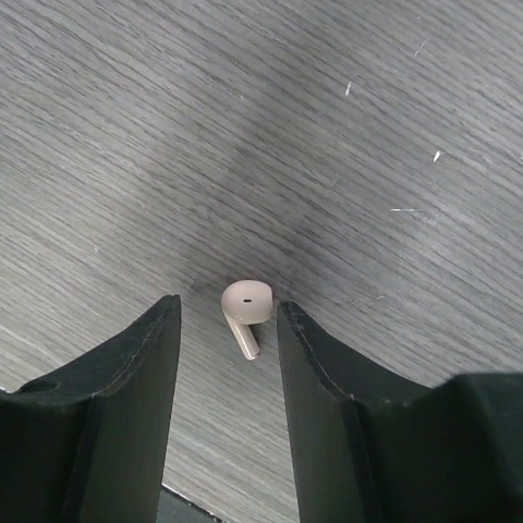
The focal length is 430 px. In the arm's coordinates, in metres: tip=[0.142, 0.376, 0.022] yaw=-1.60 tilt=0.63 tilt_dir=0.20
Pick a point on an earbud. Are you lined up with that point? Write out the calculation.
Earbud: at (246, 300)
Where the gripper would land if lowered vertically: (226, 312)
Offset right in the picture ≈ 0.007 m
Offset up in the picture ≈ 0.005 m
Picture right, in the arm's axes = (cos(yaw), sin(yaw)) = (cos(-1.60), sin(-1.60)) = (-0.029, -1.000)
Picture up, in the arm's axes = (-sin(yaw), cos(yaw)) = (1.000, -0.029)
Move = offset right × picture right + offset up × picture up = 0.007 × (-0.029, -1.000) + 0.005 × (1.000, -0.029) = (0.005, -0.007) m
Goal = tip + move = (0.142, 0.376) + (0.005, -0.007) = (0.147, 0.369) m
Length of the move = √(0.005² + (-0.007)²) = 0.009 m
Lined up (within 0.02 m)? 0.009 < 0.02, so yes
